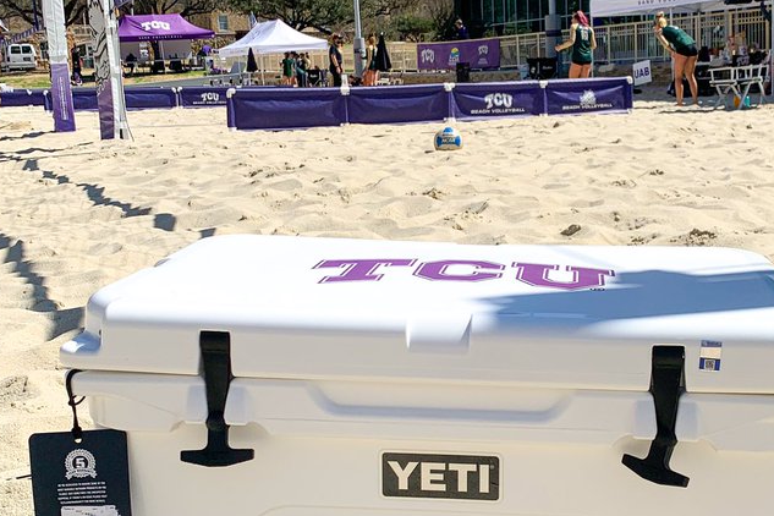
> How long is the yeti logo badge at <442, 477> in actual size? Report lengths in centimetres.
Maybe 9.8 centimeters.
> What's your best estimate of how long the black rubber latch at <664, 420> is? Report lengths in centimetres.
11.2 centimeters end to end.
> What is the Euclidean distance between the white yeti cooler at <464, 478> and the cooler lid at <461, 312>? Report lengths in centimetres.
14.0 centimeters or so.
> Measure how far the yeti logo badge at <442, 477> and the black rubber latch at <664, 420> are from each other. Report lengths in centimetres.
About 19.6 centimeters.
> Give me the range from the camera to the black rubber latch at <664, 420>. Report lengths in centimetres.
113.2 centimeters from the camera.
